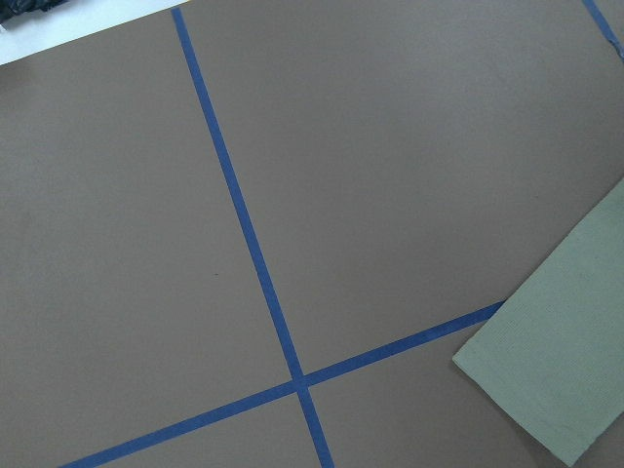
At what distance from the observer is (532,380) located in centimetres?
37.2

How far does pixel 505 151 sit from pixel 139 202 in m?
0.342

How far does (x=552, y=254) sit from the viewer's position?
0.395 meters

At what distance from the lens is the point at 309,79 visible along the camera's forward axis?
44.3 centimetres

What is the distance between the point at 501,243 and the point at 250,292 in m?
0.226

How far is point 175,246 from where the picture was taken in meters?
0.410

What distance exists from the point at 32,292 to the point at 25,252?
0.129ft

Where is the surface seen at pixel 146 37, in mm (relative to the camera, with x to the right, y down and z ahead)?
(-169, -203, 461)

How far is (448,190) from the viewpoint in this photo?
1.356 feet

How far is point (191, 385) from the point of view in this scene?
0.382 metres

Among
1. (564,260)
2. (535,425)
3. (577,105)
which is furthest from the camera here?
(577,105)

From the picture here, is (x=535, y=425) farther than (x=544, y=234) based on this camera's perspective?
No

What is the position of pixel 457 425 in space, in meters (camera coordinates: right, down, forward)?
(0.118, 0.153, 0.368)

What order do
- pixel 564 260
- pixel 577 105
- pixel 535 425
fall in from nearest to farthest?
pixel 535 425 → pixel 564 260 → pixel 577 105

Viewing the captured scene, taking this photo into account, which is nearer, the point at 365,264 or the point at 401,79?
the point at 365,264

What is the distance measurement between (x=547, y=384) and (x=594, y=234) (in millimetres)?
138

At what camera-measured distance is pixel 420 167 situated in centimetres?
41.9

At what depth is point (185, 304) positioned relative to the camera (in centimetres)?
39.8

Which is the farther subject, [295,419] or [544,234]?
[544,234]

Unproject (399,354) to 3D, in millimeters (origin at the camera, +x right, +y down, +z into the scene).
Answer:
(73, 99, 382)

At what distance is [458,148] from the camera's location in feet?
1.384

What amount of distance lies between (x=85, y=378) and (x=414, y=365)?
280mm

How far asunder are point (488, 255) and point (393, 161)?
12.0 cm
